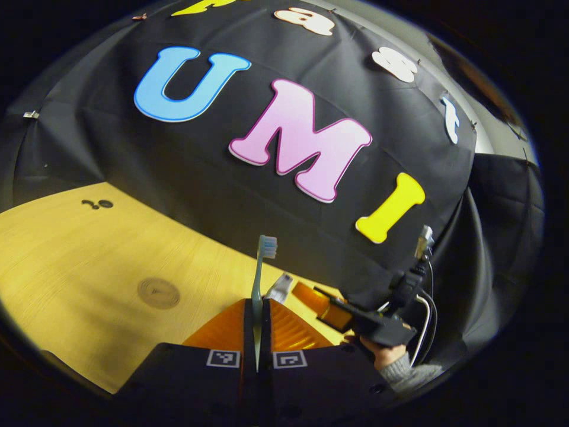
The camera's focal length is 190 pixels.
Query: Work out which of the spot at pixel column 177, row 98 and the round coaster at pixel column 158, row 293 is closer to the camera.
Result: round coaster at pixel column 158, row 293
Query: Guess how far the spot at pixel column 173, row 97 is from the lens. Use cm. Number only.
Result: 37.0
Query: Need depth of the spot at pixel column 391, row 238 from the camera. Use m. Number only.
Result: 0.665
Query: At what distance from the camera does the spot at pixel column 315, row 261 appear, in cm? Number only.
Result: 68.5
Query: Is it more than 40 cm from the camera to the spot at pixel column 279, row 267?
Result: Yep
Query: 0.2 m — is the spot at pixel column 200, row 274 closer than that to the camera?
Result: Nope
